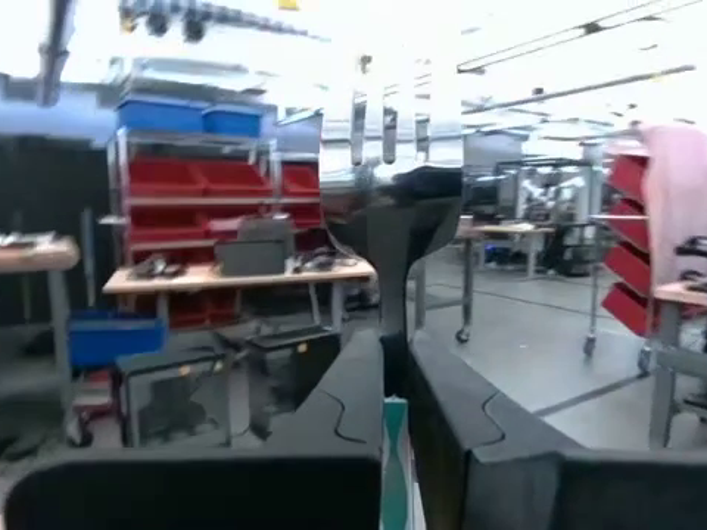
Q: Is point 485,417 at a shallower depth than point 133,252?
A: yes
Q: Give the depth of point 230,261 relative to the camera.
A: 3.03 m
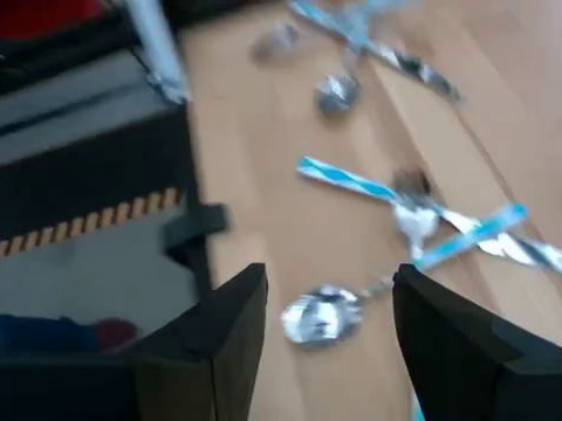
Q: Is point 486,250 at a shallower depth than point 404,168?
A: yes
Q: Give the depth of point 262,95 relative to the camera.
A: 0.36 m
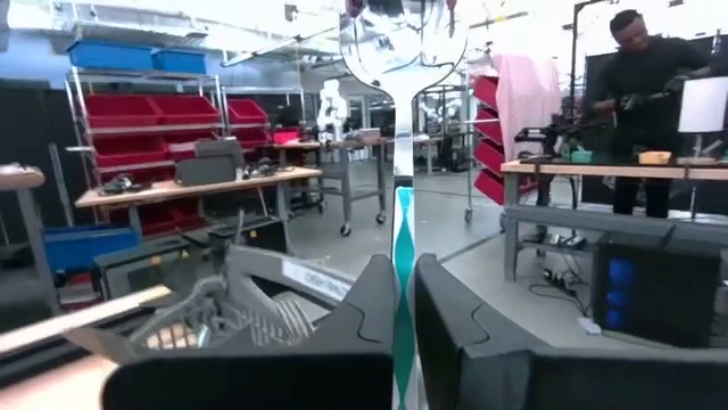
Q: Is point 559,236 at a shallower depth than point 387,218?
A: yes
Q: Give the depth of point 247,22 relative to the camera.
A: 4.60 m
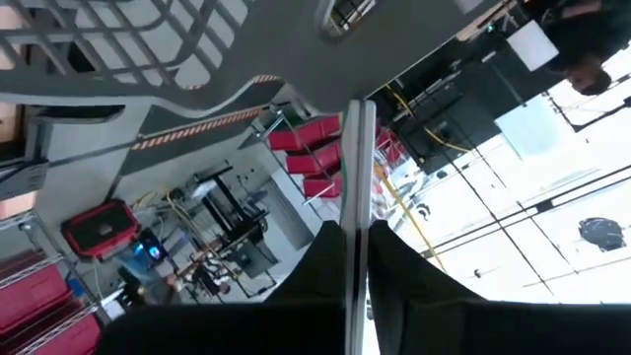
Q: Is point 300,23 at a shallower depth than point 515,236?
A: yes
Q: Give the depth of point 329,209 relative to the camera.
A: 3.62 m
